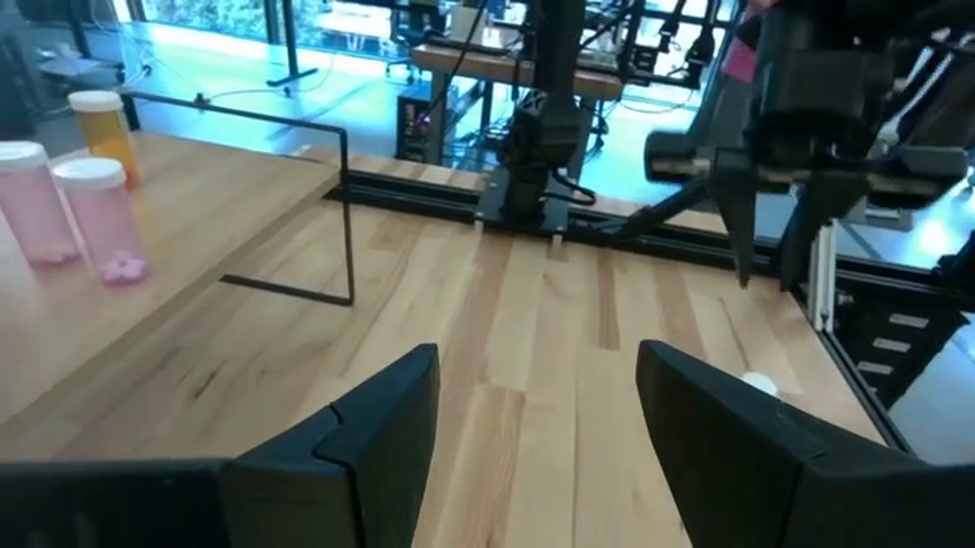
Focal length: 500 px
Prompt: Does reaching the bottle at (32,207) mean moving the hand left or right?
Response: left

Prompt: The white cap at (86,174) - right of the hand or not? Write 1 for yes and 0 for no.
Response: 0

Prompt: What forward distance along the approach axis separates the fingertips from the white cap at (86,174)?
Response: 13.4 cm

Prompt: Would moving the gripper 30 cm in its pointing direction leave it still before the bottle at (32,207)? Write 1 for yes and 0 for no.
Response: 0

